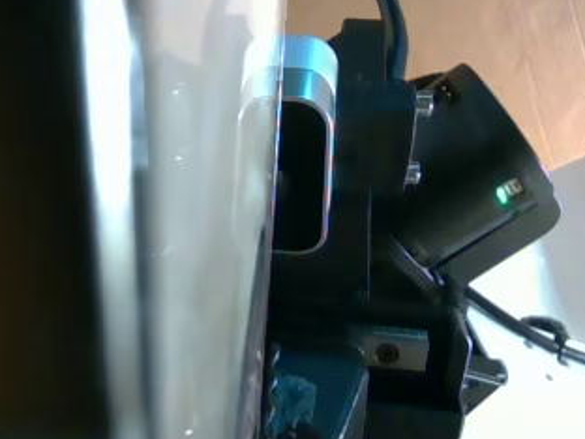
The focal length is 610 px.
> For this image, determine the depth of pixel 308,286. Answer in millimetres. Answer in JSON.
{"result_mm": 154}
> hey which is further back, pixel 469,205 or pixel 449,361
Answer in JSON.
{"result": "pixel 469,205"}
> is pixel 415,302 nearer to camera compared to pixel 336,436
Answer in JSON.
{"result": false}
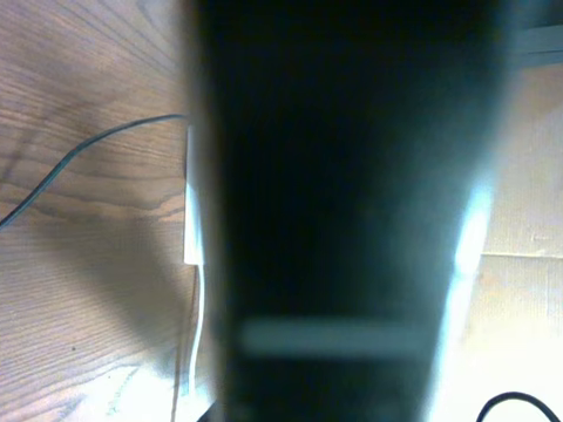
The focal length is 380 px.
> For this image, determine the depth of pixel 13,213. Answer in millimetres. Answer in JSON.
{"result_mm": 326}
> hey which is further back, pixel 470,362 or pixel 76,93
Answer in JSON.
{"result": "pixel 470,362"}
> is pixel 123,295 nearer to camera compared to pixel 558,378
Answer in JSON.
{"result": true}
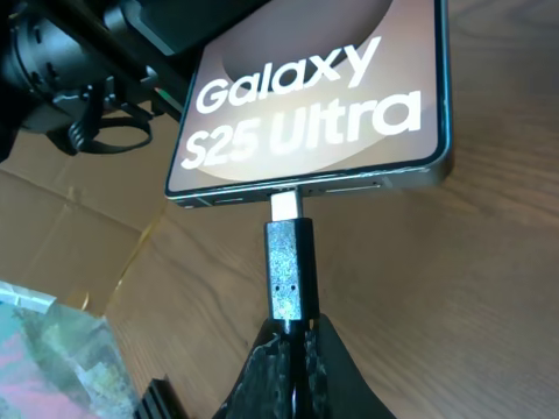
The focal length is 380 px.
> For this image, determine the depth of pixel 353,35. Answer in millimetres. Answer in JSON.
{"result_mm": 96}
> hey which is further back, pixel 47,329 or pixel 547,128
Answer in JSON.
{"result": "pixel 47,329"}
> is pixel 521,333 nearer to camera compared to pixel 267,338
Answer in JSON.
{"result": false}
